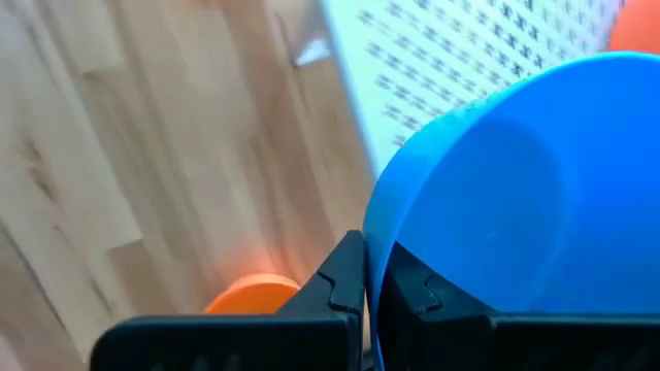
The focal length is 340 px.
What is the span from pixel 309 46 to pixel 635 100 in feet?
0.87

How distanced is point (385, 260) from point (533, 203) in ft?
0.29

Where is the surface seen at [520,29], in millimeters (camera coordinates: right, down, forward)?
(107, -92, 192)

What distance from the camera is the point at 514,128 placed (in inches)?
4.52

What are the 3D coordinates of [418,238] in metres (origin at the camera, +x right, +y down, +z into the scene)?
(0.031, 0.019, 0.124)

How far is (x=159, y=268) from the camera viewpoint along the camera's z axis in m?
0.31

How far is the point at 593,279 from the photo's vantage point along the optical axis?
0.13 meters

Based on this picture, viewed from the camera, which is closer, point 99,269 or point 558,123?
point 558,123

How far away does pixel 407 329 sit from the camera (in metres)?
0.06

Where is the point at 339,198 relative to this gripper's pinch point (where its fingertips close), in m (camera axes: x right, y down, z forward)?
(-0.006, -0.008, 0.237)

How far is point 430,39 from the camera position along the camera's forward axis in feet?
0.59

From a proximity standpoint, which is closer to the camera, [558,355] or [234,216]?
[558,355]

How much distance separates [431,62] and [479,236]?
0.10m

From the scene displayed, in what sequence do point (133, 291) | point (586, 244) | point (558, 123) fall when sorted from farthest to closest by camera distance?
point (133, 291)
point (586, 244)
point (558, 123)

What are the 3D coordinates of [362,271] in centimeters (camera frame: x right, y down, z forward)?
(0.6, 1.9, 7.5)

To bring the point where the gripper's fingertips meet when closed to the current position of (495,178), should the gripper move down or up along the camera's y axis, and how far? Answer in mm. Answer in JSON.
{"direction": "up", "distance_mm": 22}

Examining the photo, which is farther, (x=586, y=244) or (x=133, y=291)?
(x=133, y=291)

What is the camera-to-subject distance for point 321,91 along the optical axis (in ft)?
1.06

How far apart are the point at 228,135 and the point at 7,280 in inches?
8.55

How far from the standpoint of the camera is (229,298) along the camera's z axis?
27.9cm

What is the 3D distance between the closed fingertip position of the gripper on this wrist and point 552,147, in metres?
0.08

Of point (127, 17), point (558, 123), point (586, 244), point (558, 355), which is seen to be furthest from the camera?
point (127, 17)

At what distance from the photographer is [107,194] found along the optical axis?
28.7cm

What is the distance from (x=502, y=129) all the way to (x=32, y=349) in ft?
1.31

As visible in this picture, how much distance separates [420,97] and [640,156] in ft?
0.32

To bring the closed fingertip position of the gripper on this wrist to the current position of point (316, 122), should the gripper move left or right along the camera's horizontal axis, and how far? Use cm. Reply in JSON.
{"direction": "left", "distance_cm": 2.9}

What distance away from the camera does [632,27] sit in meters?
0.21
